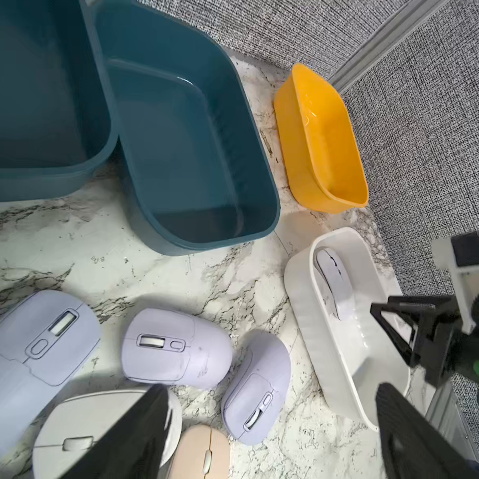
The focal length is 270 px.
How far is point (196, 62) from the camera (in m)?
0.33
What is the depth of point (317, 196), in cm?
40.3
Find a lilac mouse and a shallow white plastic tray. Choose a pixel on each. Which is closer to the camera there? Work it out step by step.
Lilac mouse: pixel (177, 348), depth ≈ 22.5 cm
Shallow white plastic tray: pixel (353, 353), depth ≈ 42.9 cm
Compare the depths: 22.5 < 42.9
Closer: lilac mouse
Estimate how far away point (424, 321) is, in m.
0.26
